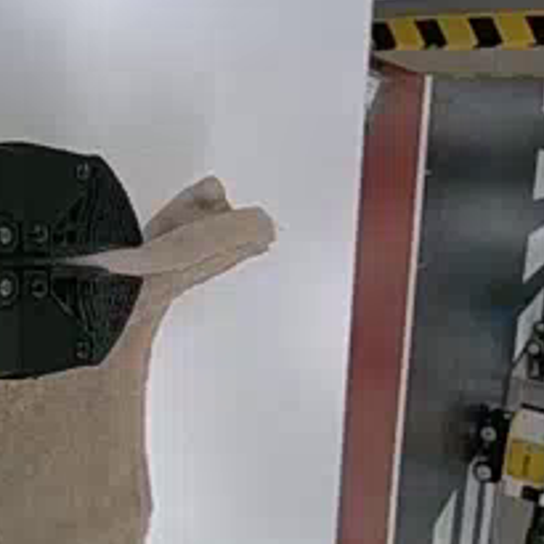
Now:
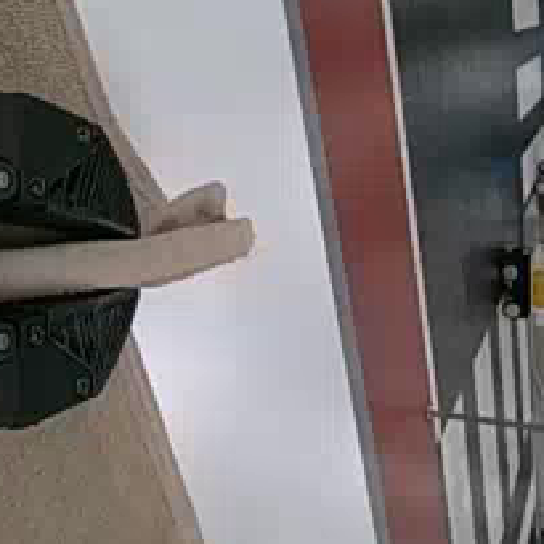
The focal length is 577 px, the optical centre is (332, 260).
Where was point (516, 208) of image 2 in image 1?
[505, 364]
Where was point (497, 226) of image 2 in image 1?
[484, 378]
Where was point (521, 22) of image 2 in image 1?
[541, 192]
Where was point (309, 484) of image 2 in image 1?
out of view
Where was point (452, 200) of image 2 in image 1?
[445, 357]
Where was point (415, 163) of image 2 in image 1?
[417, 321]
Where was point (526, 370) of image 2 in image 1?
[487, 532]
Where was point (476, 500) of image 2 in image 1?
out of view
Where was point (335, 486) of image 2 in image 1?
out of view
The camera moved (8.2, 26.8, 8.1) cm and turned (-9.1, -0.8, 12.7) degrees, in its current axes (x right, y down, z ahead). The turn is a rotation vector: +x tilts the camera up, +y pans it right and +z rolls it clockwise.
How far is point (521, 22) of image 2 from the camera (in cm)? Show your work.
Same point in image 1: (541, 192)
Lens distortion: small
With the camera's turn undone = (541, 192) rotated by (9.1, 0.8, -12.7) degrees = (527, 49)
Shift in y = 49 − 22 = 27 px
Pixels from centre = 49 − 260 = -211 px
Depth = (focal length × move down − pixels from centre × move ahead) ÷ shift = (577 × 26.8 − (-211) × 8.1) ÷ 27 = (15463.6 − (-1709.1)) ÷ 27 = 17172.7 ÷ 27 = 636.0 cm
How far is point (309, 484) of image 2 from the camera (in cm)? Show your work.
Same point in image 1: out of view, so can't triangulate
Depth by eye ≈ 53.2 cm
